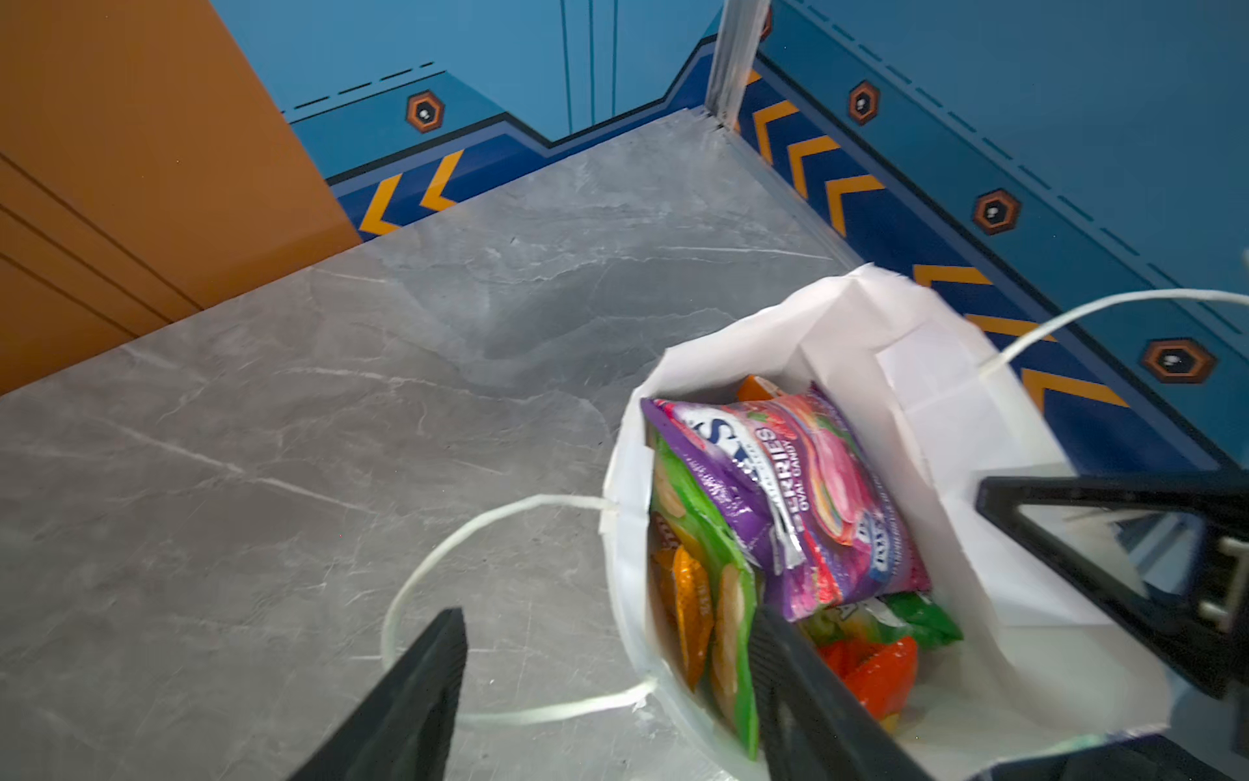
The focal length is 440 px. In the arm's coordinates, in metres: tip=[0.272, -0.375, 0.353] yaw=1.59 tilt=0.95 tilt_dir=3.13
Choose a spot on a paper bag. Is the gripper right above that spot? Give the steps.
Paper bag: pixel (1047, 681)
Spot straight below the gripper: (588, 631)
Error right in the picture ≈ 0.192 m
Error up in the picture ≈ -0.019 m
Picture right, in the arm's axes = (cos(yaw), sin(yaw)) = (cos(1.59), sin(1.59)) = (-0.019, 1.000)
Picture up, in the arm's axes = (-sin(yaw), cos(yaw)) = (-1.000, -0.019)
Move = error right · picture right + error up · picture up = 0.192 · (-0.019, 1.000) + (-0.019) · (-1.000, -0.019) = (0.015, 0.192) m
New position = tip + move = (0.272, -0.375) + (0.015, 0.192) = (0.287, -0.183) m
Distance to move = √(0.015² + 0.192²) = 0.193 m
Lined up (within 0.02 m)? 0.193 ≥ 0.02, so no
